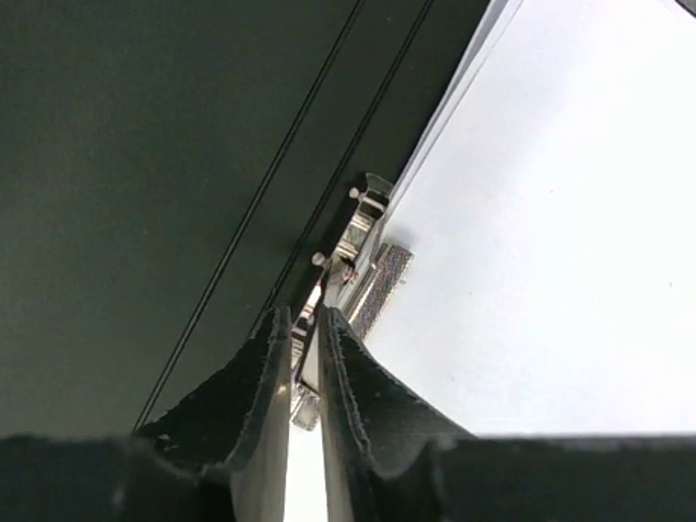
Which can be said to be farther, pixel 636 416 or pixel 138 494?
pixel 636 416

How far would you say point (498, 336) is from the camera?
24.3 centimetres

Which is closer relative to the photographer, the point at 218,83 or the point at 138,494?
the point at 138,494

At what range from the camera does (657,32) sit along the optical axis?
232mm

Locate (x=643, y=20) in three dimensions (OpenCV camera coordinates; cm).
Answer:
(10.2, -8.3, 22.9)

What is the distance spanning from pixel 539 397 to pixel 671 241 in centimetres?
7.7

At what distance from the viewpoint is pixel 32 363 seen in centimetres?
20.0

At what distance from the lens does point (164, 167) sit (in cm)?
19.7

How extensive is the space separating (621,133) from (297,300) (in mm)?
130

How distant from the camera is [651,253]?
25.3 centimetres

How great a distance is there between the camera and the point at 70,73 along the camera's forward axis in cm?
18.4

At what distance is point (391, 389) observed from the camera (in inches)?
3.78

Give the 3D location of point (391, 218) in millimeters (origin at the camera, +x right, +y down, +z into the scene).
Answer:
(14, -14, 221)

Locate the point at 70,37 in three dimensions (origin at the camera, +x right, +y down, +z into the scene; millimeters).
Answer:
(-80, -64, 181)

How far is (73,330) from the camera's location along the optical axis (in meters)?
0.201

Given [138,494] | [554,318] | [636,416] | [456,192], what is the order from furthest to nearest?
[636,416], [554,318], [456,192], [138,494]

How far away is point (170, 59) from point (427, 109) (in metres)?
0.083

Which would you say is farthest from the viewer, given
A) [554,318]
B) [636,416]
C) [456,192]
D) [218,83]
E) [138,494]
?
[636,416]

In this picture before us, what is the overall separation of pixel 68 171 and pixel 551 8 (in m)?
0.164

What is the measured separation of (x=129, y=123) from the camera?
191 mm

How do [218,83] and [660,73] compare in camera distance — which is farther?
[660,73]

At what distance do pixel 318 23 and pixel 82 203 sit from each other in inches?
3.57
